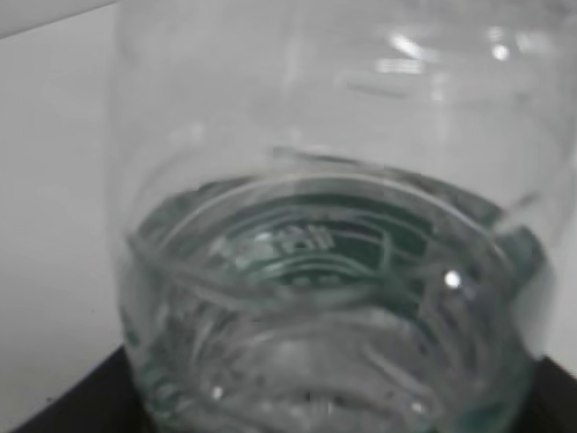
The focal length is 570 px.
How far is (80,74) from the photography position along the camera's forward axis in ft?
1.24

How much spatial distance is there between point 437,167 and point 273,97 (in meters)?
0.11

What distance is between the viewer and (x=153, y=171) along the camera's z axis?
27.6 cm

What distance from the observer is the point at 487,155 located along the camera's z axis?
11.75 inches

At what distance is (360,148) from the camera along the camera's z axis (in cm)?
30.1

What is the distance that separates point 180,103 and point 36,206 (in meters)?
0.11

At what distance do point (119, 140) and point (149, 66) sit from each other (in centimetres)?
9.3

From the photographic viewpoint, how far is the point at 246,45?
15.65 inches

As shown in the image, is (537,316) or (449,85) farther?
(449,85)

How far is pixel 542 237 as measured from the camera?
0.782ft

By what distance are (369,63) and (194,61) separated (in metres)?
0.12

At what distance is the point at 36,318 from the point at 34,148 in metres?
0.13

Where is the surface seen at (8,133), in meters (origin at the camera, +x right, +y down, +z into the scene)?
(-0.148, -0.044, 0.307)

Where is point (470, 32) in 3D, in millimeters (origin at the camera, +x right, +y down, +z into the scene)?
(146, -148, 446)

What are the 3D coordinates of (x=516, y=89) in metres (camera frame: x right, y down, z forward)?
(0.151, -0.084, 0.369)

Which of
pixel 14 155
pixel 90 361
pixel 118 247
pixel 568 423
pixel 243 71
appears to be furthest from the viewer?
pixel 243 71

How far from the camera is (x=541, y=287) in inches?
8.38

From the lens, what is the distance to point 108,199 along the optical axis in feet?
0.85

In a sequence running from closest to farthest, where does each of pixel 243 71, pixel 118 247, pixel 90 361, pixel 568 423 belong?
pixel 568 423 → pixel 90 361 → pixel 118 247 → pixel 243 71

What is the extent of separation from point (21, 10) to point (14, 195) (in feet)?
0.84

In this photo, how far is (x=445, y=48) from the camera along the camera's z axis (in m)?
0.42

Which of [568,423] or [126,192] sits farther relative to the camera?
[126,192]
